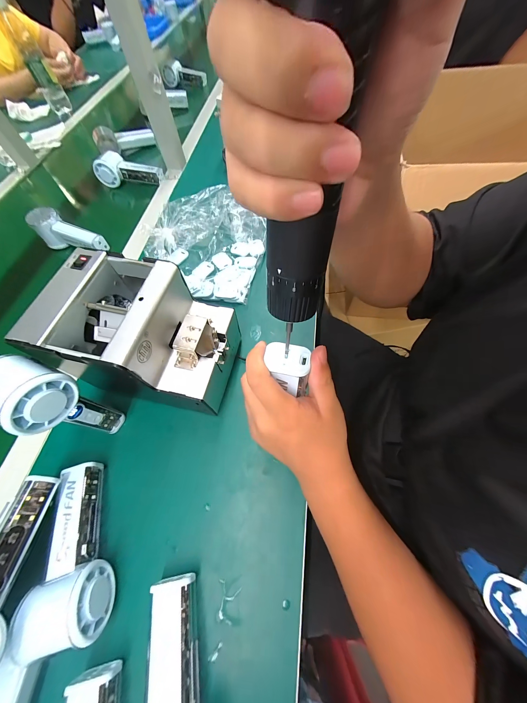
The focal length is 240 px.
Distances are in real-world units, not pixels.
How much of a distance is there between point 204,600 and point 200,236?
529mm

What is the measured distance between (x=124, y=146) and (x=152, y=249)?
1.366 feet

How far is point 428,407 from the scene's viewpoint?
0.226 metres

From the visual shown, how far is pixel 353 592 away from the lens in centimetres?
20.5

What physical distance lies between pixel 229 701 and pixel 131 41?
882 millimetres

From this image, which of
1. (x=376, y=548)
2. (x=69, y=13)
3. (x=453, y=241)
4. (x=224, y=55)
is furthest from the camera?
(x=69, y=13)

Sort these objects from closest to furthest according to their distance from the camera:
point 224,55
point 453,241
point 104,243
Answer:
point 224,55 < point 453,241 < point 104,243

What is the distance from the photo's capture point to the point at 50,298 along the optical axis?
9.18 inches

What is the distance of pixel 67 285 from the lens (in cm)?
24.2

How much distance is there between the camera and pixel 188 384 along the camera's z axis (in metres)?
0.266

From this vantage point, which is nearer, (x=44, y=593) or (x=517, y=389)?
(x=517, y=389)

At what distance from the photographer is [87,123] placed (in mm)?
855

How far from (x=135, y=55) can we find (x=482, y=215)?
60.2 centimetres

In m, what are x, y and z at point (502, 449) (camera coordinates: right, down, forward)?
(0.160, 0.065, 0.161)

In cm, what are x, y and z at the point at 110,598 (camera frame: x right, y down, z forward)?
(-15.1, 24.3, 23.7)

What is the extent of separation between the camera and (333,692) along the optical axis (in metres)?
0.535

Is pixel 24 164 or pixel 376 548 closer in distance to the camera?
pixel 376 548

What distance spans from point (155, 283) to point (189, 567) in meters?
0.302

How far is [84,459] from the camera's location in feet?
1.008

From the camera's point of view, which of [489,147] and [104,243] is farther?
[489,147]

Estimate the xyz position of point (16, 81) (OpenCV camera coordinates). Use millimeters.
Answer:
(-718, -786, 699)

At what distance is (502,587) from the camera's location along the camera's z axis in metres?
0.144

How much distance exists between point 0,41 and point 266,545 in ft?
5.423
